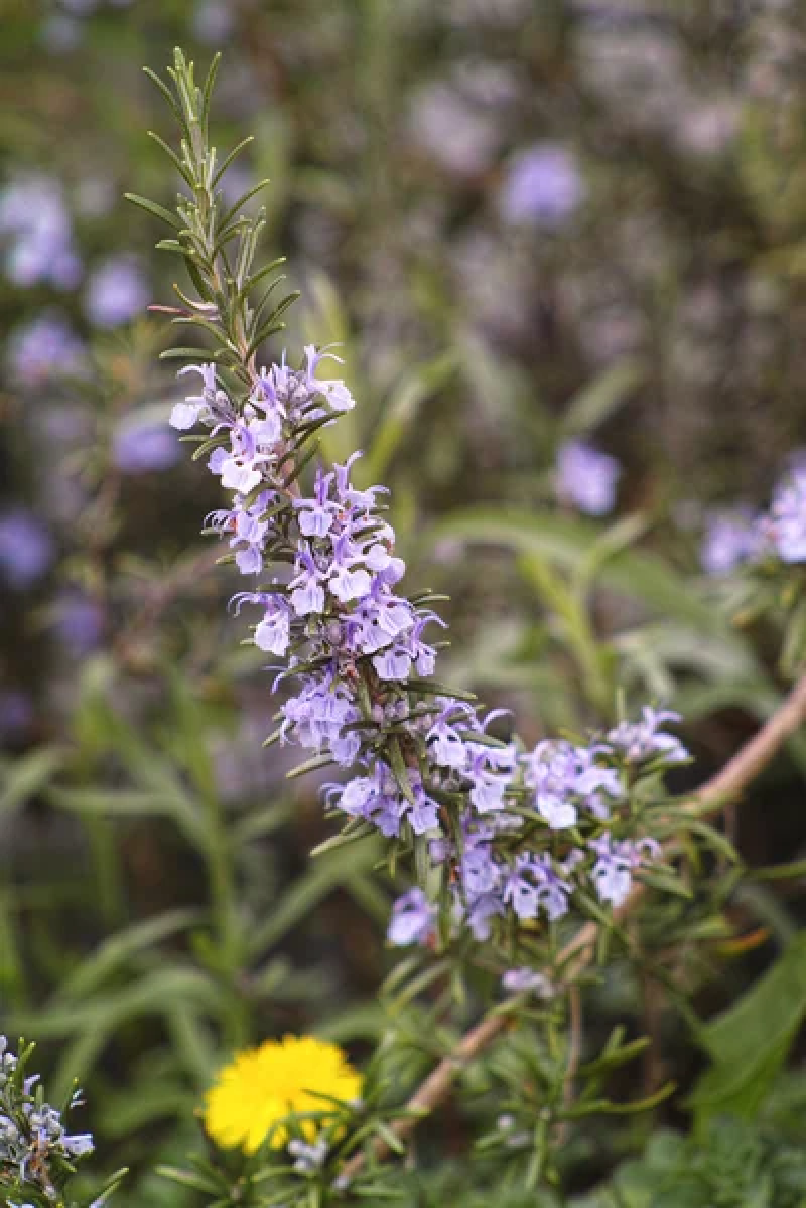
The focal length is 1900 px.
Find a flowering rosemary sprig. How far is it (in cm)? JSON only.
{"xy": [367, 619], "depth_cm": 30.4}
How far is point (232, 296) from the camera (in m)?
0.304
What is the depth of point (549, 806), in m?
0.326
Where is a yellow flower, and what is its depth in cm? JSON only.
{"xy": [277, 1090], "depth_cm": 38.8}
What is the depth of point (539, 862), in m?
0.334
